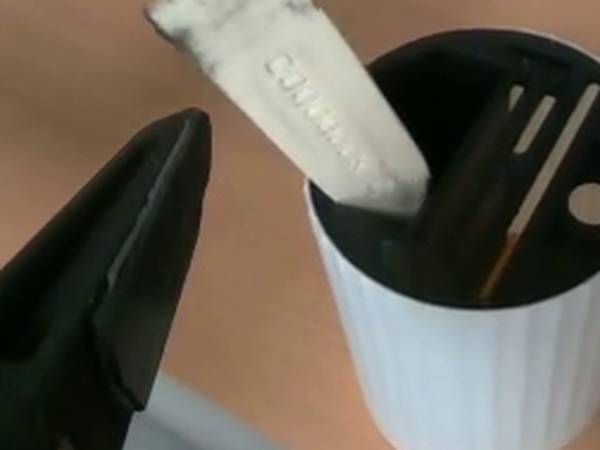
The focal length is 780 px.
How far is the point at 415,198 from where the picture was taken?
12.95 inches

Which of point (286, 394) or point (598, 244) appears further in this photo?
point (286, 394)

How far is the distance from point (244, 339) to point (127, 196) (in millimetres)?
422

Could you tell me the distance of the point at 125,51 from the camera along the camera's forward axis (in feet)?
2.448

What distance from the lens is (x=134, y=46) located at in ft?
2.448

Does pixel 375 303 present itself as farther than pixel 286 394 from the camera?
No

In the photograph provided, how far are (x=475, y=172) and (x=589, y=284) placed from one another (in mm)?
67

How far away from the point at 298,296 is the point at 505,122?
0.822 feet

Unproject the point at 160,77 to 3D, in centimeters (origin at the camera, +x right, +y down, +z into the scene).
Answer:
(-12.0, -13.1, 71.4)

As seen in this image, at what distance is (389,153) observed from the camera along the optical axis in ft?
1.031

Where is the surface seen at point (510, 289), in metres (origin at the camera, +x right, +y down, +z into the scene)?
(0.083, 0.026, 0.301)

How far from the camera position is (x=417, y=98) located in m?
0.350

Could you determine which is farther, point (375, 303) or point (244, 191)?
point (244, 191)

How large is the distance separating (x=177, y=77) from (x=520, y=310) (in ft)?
1.564

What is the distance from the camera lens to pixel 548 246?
30.5cm

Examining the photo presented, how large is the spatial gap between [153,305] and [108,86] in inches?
25.05

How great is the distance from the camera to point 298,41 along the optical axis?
0.275 meters

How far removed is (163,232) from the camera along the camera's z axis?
0.393 feet

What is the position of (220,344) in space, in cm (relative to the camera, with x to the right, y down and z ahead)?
(-4.9, 7.7, 53.6)

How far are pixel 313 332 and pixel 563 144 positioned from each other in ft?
0.830

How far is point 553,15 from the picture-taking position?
0.657m
